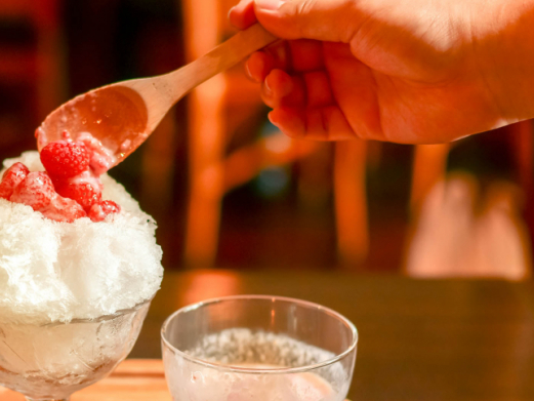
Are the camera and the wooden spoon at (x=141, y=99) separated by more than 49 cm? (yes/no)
yes

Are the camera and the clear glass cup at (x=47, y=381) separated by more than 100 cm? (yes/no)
no

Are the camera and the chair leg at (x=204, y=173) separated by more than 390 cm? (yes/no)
no

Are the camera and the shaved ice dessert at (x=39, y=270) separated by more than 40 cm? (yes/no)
yes

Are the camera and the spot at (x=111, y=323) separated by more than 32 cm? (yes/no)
yes

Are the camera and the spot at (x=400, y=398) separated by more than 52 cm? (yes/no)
yes

